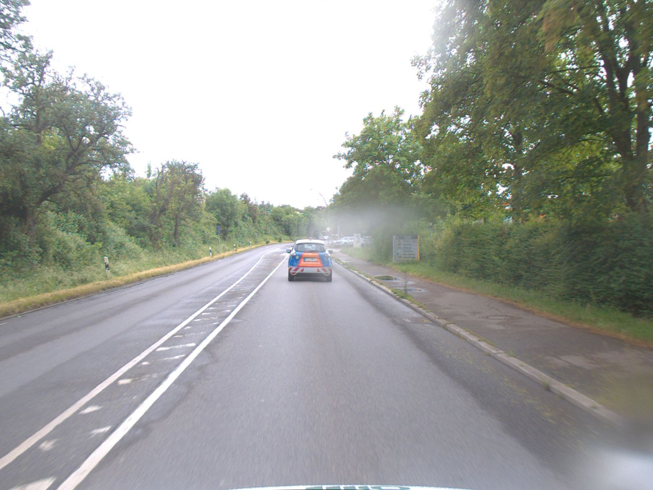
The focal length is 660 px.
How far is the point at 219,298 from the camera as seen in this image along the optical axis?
56.2ft

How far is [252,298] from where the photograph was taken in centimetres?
1719

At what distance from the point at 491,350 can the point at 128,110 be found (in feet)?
65.8

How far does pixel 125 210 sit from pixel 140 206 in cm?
458

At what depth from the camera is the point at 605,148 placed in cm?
1575

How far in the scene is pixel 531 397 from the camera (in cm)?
667

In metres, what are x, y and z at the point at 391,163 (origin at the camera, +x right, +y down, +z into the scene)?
(4.10, -4.95, 41.85)

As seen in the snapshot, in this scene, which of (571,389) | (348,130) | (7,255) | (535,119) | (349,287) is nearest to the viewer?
(571,389)

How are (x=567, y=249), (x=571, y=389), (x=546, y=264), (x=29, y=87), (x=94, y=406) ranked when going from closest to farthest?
(x=94, y=406)
(x=571, y=389)
(x=567, y=249)
(x=546, y=264)
(x=29, y=87)

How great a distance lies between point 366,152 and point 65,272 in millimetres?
22643

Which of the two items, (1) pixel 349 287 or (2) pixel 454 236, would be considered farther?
(2) pixel 454 236

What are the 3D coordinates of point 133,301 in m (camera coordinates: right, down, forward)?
(-5.13, 1.43, 17.47)

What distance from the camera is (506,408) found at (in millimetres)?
6139

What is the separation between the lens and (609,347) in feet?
29.2

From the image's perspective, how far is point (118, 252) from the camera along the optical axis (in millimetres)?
37988

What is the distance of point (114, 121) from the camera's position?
25.3 meters

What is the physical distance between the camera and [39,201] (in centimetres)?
2580

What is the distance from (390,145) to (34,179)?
77.0ft

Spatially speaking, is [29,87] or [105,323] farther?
[29,87]

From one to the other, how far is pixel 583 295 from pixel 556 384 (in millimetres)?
8469

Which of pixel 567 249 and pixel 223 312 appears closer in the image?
pixel 223 312

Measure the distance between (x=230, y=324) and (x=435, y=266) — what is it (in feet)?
63.5

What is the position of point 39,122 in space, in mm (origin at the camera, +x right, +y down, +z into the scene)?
(-11351, -4625, 25997)
